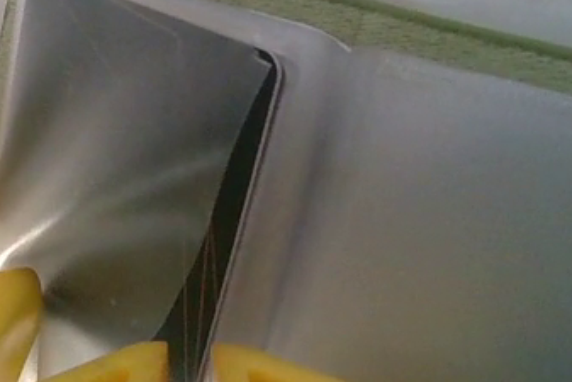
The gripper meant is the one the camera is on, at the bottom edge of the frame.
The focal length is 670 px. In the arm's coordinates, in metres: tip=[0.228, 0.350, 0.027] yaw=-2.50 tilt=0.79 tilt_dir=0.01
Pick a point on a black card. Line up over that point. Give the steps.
Black card: at (240, 202)
Going straight down, the gripper lands at: (247, 349)
Offset right in the image ≈ 0.000 m
Offset up in the image ≈ 0.024 m
Image right, in the arm's axes = (cos(yaw), sin(yaw)) = (cos(-2.50), sin(-2.50)) = (-0.801, -0.598)
Image up, in the arm's axes = (-sin(yaw), cos(yaw)) = (0.598, -0.801)
Move = offset right × image right + offset up × image up = 0.000 × (-0.801, -0.598) + 0.024 × (0.598, -0.801) = (0.014, -0.019) m
Goal = tip + move = (0.228, 0.350) + (0.014, -0.019) = (0.242, 0.331) m
Distance to move = √(0.014² + (-0.019)²) = 0.024 m
Lined up to begin with (within 0.02 m)? 0.024 ≥ 0.02, so no
